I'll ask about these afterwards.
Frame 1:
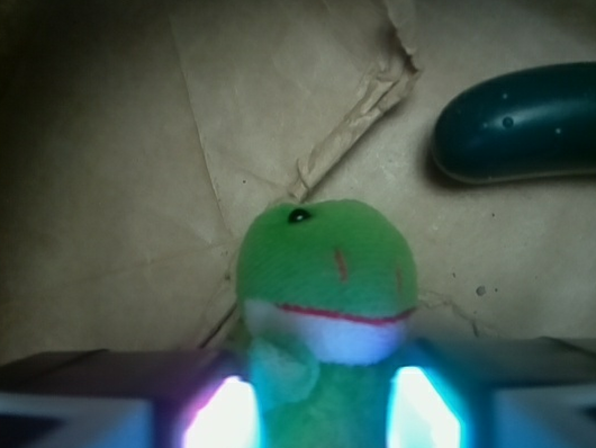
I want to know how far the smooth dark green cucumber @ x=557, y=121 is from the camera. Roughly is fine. 7 cm.
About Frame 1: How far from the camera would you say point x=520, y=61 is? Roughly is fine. 8 cm.
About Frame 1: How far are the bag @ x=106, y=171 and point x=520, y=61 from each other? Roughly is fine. 10 cm.
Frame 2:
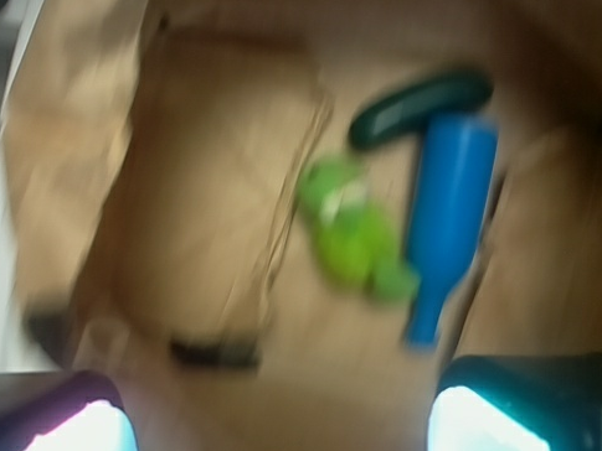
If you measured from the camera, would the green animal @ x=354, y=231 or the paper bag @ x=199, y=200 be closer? The green animal.
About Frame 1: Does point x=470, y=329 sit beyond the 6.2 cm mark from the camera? Yep.
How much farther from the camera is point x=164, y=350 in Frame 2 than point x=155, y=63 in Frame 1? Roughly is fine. 11 cm.
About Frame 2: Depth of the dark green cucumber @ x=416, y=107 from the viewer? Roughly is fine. 20 cm.
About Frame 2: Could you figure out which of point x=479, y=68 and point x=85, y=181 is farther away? Point x=479, y=68.
